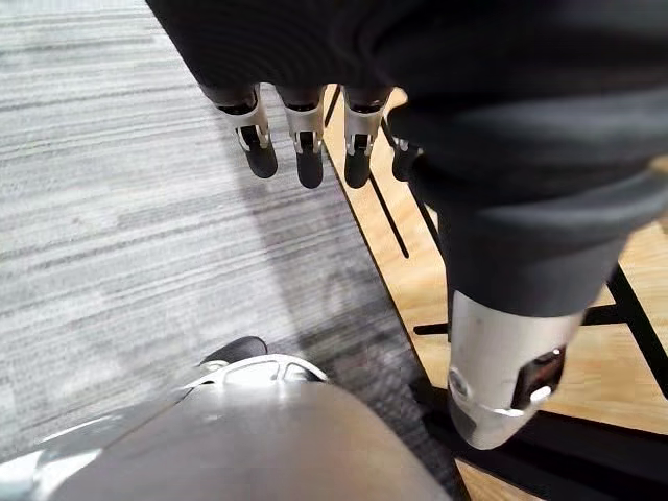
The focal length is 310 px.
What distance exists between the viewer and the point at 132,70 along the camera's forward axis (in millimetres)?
757

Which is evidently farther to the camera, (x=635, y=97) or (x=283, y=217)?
(x=283, y=217)

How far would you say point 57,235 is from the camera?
600 mm

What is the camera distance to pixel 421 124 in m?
0.064

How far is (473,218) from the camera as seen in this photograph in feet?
0.212

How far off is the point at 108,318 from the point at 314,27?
0.692 metres

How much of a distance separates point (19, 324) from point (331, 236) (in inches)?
24.32

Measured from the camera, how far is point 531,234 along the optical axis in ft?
0.197

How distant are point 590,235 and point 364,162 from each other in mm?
147

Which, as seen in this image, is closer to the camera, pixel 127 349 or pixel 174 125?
pixel 127 349

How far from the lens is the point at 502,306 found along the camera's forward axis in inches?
3.11

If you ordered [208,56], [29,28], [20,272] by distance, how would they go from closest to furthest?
[208,56]
[20,272]
[29,28]

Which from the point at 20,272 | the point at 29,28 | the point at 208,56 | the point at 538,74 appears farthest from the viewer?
the point at 29,28

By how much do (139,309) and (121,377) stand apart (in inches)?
4.82

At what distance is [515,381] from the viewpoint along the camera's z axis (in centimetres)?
9.1

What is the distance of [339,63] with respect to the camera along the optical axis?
77 millimetres

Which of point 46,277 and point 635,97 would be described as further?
point 46,277

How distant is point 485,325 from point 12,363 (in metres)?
0.763

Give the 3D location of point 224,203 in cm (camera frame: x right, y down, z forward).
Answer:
(-27.4, -13.3, 73.2)

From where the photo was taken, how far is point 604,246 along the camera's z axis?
0.213 feet

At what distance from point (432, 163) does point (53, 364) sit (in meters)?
0.735

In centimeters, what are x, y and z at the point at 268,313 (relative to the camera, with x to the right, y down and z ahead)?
(-16.2, 11.6, 69.0)

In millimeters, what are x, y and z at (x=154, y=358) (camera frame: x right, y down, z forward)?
(-352, 184, 593)
